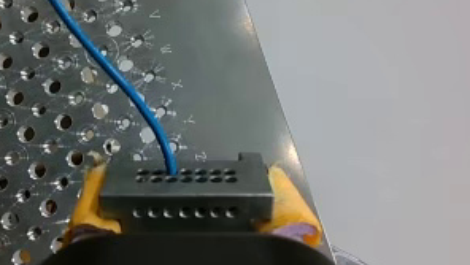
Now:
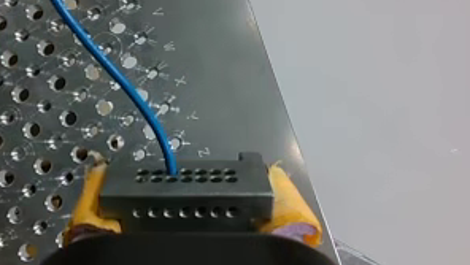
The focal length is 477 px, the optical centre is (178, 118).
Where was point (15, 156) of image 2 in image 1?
[8, 160]
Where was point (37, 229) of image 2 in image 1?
[31, 235]
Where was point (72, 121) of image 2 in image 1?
[67, 125]
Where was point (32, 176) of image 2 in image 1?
[26, 181]
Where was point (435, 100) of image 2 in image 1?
[433, 105]
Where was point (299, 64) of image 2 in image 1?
[296, 68]
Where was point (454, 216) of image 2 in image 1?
[452, 221]
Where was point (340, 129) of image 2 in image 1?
[338, 133]
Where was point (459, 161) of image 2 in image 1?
[456, 165]
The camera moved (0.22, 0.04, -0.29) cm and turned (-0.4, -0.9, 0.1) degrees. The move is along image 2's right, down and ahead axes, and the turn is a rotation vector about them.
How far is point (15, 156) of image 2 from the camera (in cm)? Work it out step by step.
Match in image 1: (8, 160)
Lens distortion: small
Without the rotation = (8, 160) rotated by (0.4, 0.9, -0.1) degrees = (17, 157)
Parallax in x = 17 - 15 = 2 px, too small to triangulate
Depth by eye ≈ 25.2 cm
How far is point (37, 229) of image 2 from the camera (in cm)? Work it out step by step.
Match in image 1: (31, 235)
Lens distortion: small
Without the rotation = (31, 235) rotated by (0.4, 0.9, -0.1) degrees = (40, 231)
Parallax in x = 40 - 37 = 3 px, too small to triangulate
Depth by eye ≈ 25.0 cm
